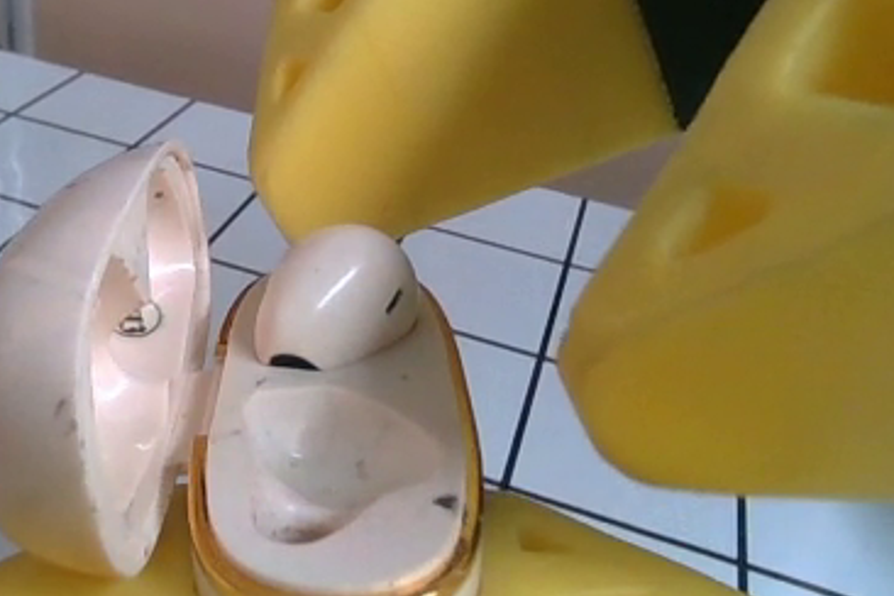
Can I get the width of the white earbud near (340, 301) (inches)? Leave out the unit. 0.6
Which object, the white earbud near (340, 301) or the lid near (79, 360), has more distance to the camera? white earbud
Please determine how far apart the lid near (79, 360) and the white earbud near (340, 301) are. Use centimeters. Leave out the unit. 3.1
